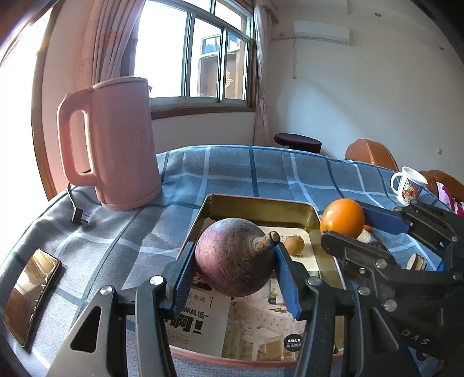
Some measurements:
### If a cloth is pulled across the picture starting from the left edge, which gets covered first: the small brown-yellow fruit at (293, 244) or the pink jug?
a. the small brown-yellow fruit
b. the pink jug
b

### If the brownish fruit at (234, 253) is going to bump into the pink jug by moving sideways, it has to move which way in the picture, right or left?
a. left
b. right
a

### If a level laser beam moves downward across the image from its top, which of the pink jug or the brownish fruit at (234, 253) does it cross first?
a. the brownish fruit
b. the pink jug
b

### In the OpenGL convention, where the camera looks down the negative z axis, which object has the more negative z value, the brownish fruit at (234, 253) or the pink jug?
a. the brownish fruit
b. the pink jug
b

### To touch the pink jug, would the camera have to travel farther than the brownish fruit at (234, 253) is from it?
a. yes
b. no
a

